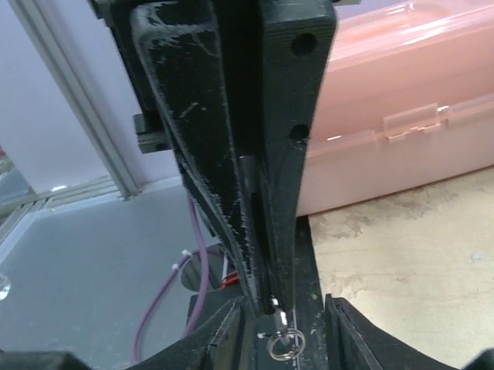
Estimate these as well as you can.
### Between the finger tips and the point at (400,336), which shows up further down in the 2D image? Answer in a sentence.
In the 2D image, the point at (400,336) appears further down.

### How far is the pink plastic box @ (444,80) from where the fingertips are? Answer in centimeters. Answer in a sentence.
The pink plastic box sits 42.1 cm from the gripper's fingertips.

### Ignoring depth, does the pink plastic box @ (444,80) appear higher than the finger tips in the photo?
Yes.

